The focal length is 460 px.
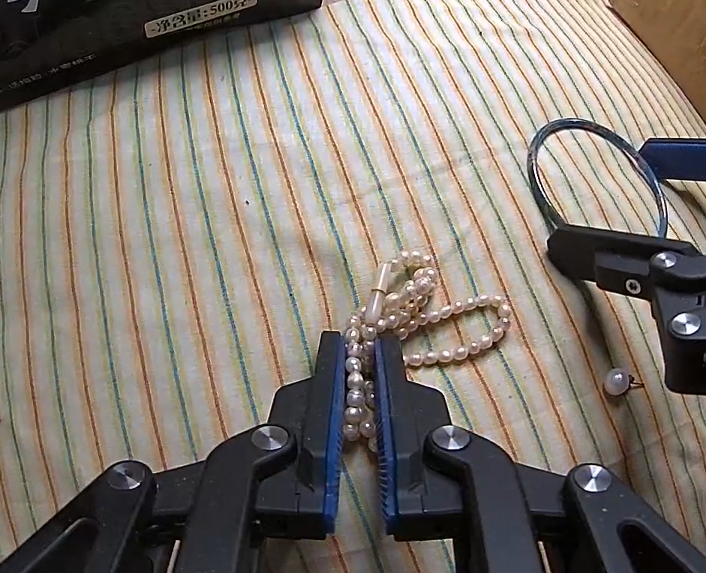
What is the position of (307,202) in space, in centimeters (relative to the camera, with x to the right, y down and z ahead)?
(-1.4, -2.6, 14.0)

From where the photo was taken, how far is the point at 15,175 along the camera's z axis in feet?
0.413

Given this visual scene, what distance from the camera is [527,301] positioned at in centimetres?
13.8

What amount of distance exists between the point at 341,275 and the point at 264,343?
0.098 feet

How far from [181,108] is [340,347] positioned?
0.100m

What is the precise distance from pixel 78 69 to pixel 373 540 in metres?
0.186

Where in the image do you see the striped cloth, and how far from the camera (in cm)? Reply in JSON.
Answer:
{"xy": [129, 245], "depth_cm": 12.6}

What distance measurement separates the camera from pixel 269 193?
13.9 centimetres

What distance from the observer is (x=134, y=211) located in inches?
5.11

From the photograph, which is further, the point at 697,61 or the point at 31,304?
the point at 697,61

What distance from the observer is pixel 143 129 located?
14.0 centimetres

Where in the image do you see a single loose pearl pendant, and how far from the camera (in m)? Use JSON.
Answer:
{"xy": [618, 382], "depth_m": 0.129}

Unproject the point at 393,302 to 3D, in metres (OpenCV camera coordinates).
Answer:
(0.011, 0.005, 0.130)

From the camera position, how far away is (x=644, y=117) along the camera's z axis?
0.181 meters

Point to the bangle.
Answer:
(549, 178)

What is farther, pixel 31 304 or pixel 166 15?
pixel 166 15

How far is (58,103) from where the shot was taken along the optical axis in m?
0.137

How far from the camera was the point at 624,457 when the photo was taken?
124 millimetres

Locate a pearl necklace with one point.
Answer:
[429,316]

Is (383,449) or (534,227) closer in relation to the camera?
(383,449)

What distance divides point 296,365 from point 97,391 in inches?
2.22
